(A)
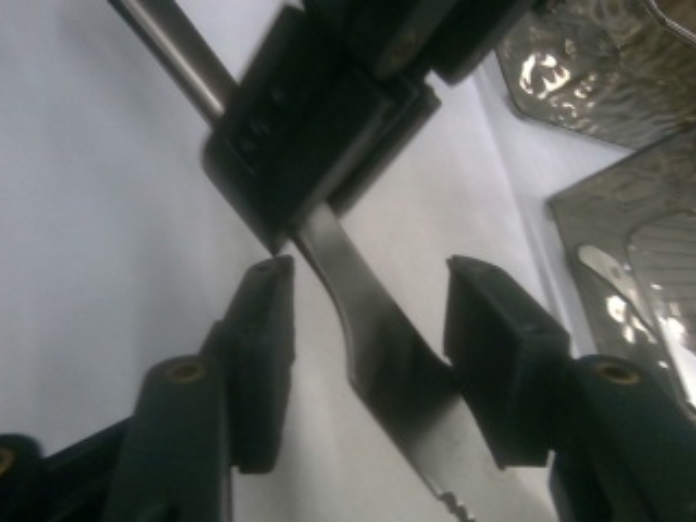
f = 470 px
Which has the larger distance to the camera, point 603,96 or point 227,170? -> point 603,96
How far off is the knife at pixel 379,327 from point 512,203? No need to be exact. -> 16 centimeters
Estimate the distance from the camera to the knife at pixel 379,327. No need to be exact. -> 10 centimeters
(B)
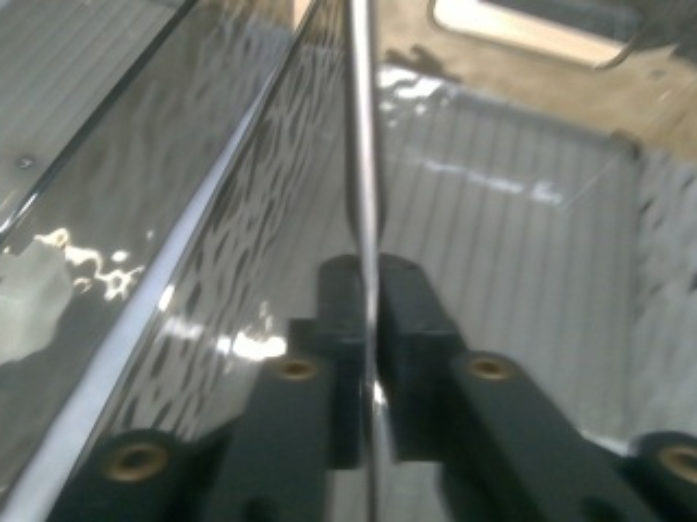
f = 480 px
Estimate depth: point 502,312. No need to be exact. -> 19 centimeters
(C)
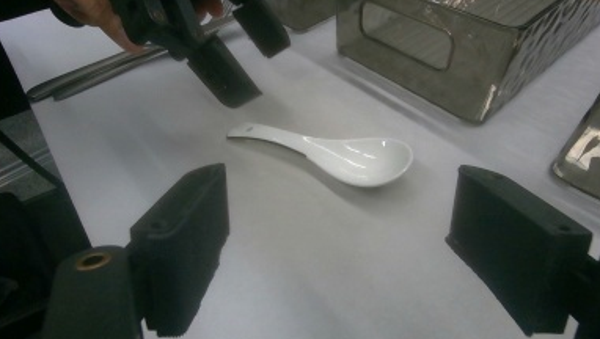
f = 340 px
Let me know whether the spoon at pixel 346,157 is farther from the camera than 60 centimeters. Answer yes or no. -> no
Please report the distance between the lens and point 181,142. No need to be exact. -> 26 centimeters
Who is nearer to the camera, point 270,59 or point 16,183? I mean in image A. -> point 270,59
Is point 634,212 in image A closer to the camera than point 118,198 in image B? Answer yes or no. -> no
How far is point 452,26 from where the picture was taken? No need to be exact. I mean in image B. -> 21 centimeters
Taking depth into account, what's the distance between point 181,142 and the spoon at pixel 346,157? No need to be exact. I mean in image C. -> 12 centimeters
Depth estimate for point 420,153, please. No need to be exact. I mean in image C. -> 23 centimeters
